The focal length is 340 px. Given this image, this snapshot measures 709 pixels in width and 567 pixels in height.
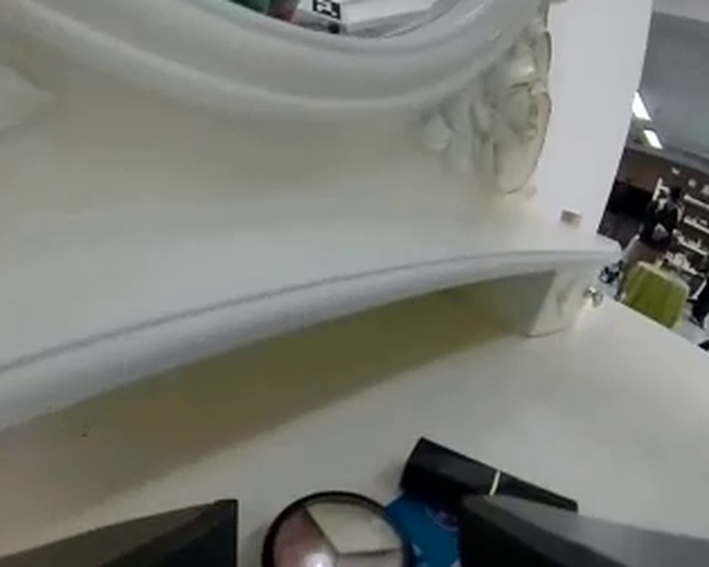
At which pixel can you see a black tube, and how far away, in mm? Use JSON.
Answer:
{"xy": [489, 482], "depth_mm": 118}

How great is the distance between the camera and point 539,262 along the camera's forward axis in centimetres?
19.6

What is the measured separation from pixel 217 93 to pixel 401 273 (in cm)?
12.2

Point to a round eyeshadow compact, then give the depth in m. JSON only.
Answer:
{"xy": [338, 559], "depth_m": 0.089}

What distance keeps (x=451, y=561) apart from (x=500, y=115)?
353mm

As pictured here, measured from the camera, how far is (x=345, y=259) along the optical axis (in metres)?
0.128

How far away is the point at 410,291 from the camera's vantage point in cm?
12.8

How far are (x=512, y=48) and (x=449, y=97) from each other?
108mm

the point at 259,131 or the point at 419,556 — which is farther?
the point at 259,131

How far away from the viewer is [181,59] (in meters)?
0.130

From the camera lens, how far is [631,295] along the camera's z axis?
9.904 feet

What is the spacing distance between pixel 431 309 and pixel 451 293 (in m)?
0.041

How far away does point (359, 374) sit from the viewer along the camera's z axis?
208mm

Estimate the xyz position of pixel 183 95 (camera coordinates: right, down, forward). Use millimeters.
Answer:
(-78, -90, 142)

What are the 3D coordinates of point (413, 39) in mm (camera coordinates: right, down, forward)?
(40, -170, 215)

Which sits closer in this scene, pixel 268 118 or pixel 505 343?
pixel 268 118

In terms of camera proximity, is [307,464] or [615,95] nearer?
[307,464]

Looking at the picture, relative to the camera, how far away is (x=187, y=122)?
15.3 centimetres

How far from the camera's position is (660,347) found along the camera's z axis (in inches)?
13.02
